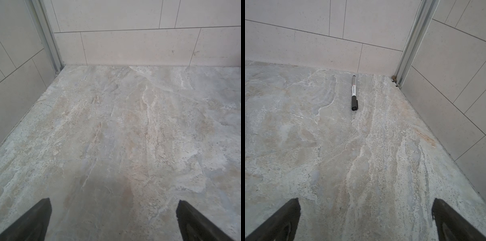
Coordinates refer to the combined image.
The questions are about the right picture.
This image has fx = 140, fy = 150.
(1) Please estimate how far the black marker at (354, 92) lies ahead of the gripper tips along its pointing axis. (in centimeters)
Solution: 26.0 centimeters
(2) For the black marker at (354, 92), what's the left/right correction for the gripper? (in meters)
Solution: left by 0.037 meters
